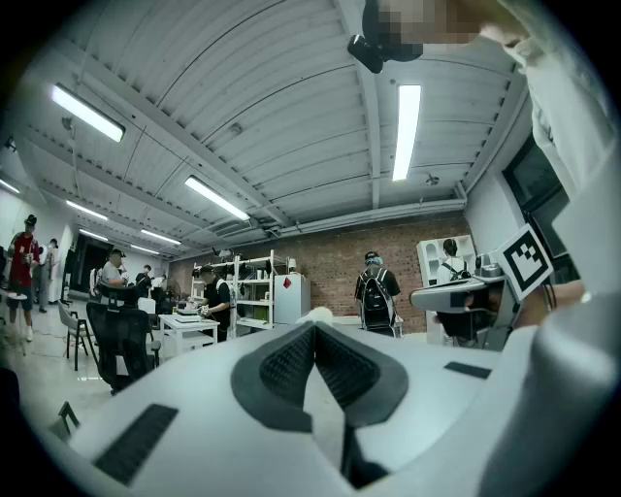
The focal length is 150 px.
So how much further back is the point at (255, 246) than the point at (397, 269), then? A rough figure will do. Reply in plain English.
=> The offset in depth of the point at (255, 246) relative to the point at (397, 269) is 1.4 m.
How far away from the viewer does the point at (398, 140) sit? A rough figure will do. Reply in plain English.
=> The camera depth at the point at (398, 140) is 1.1 m.
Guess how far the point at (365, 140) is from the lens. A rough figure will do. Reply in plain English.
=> The distance between the camera and the point at (365, 140) comes out to 1.5 m.
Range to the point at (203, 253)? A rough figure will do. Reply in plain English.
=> Looking through the camera, the point at (203, 253) is about 4.5 m away.
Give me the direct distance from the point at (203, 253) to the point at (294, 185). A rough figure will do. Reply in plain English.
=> distance from the point at (203, 253) to the point at (294, 185) is roughly 4.3 m
